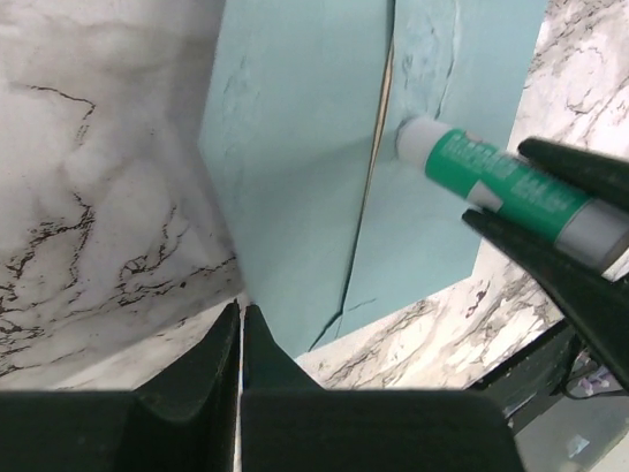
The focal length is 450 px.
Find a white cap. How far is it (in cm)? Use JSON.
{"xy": [419, 132], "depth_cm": 15.4}
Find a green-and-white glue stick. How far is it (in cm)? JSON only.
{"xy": [584, 227], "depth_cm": 11.8}
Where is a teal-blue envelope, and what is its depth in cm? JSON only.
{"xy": [304, 38], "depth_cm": 12.5}
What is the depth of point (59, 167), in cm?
11.0
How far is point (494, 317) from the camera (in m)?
0.29
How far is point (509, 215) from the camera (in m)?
0.13
